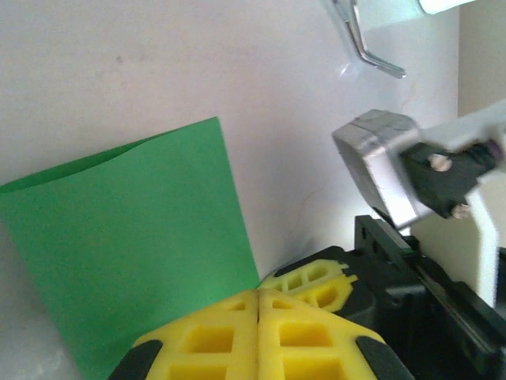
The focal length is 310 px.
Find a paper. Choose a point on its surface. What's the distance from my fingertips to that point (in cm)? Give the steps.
Where the fingertips would meet: at (258, 305), depth ≈ 9.4 cm
Paper: at (129, 235), depth ≈ 11.4 cm
Forward = object depth - fingertip depth = 11.4 - 9.4 = 2.0 cm
Right of the fingertips ≈ -4.7 cm
Down from the fingertips ≈ -1.8 cm
Total distance = √(forward² + right² + down²) = √(2.0² + (-4.7)² + (-1.8)²) = 5.4 cm
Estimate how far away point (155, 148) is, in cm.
11.9
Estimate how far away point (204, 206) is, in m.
0.138
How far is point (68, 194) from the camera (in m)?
0.098
